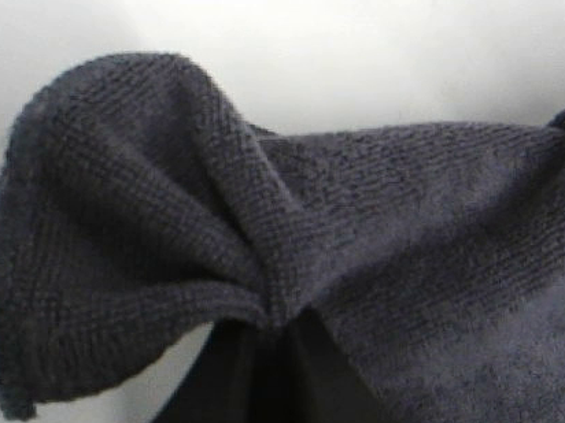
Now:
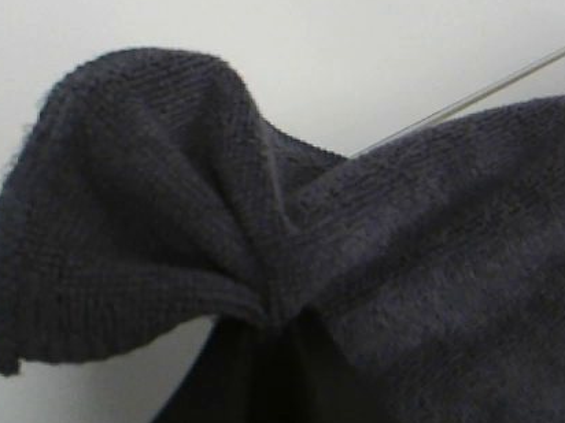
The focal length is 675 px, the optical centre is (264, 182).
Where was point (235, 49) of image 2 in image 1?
out of view
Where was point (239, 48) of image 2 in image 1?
out of view
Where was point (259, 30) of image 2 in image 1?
out of view
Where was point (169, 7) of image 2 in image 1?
out of view
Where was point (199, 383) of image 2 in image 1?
on the gripper
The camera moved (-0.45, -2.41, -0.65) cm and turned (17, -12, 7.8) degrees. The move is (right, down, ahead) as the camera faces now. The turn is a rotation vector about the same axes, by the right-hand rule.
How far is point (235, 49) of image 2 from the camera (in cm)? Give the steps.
Same point in image 1: out of view, so can't triangulate
Depth ~ 25.0 cm
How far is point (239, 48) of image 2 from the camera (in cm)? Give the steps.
Same point in image 1: out of view, so can't triangulate
Depth ~ 25.1 cm
